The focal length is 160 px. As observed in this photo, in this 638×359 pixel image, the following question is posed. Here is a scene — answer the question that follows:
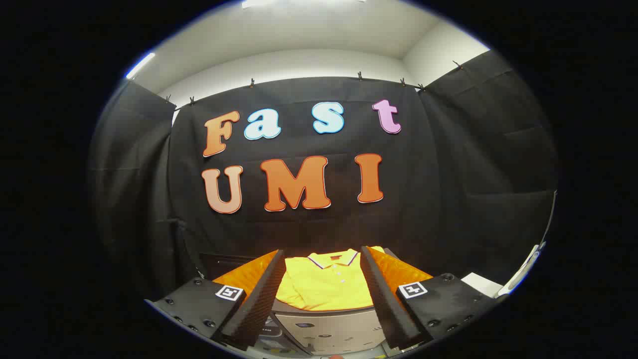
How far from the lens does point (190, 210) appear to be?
561 millimetres

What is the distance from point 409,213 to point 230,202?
2.380 ft

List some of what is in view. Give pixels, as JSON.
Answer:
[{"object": "folded yellow polo shirt", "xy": [326, 284]}, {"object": "orange cloth", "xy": [398, 271]}]

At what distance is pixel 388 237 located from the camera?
23.36 inches

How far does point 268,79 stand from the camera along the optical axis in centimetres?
58.7

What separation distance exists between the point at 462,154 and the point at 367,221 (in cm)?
58.5

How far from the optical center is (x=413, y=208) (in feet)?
1.956

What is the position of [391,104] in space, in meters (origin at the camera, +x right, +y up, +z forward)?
(0.307, 0.425, 0.609)

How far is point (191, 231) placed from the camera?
0.563 meters

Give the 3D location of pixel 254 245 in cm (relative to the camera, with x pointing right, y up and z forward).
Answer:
(-28.0, -27.7, 58.3)

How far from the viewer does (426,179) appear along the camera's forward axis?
0.599 metres

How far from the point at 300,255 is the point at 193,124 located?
83.4cm

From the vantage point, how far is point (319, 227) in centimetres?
58.6

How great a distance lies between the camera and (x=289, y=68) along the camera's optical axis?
0.596 meters

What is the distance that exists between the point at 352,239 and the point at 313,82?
0.771m
